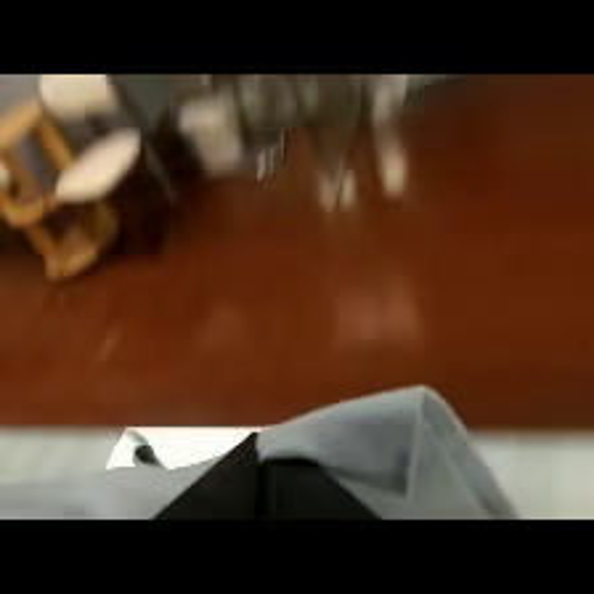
measured depth of the point at [327, 494] (inches) = 6
depth at the point at [234, 465] (inches) = 6
the point at [287, 486] depth (inches) = 6
the point at [226, 470] depth estimate (inches) = 6
